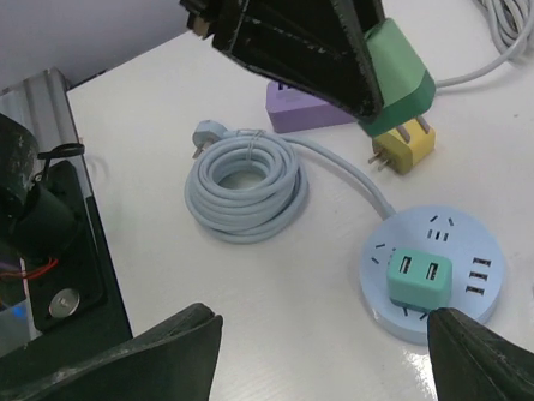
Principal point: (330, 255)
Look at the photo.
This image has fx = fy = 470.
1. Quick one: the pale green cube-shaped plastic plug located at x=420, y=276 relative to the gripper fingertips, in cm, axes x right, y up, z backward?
6.0, 0.5, -15.1
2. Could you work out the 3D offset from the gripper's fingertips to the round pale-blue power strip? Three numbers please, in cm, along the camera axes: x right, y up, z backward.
8.6, 3.9, -21.7
